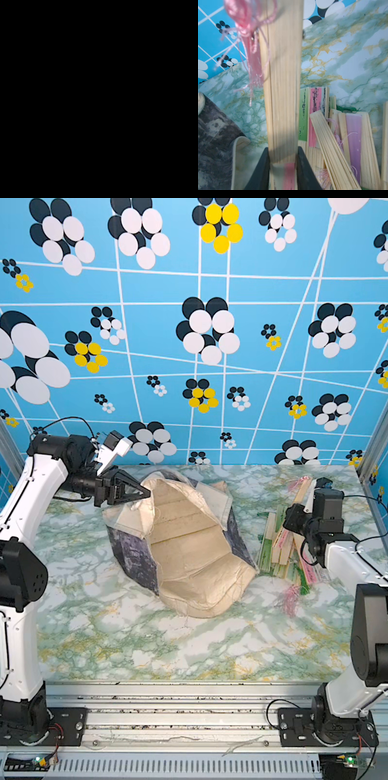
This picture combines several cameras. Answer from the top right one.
Query: How far am I from the pale bamboo folding fan near <282, 82>, measured at the fingertips? Reply in plain English.
Result: approx 64 millimeters
Query: Should the hand be moved left or right to match up with the pink tassel near <250, 41>? Reply in plain English.
Result: Left, as far as I can tell.
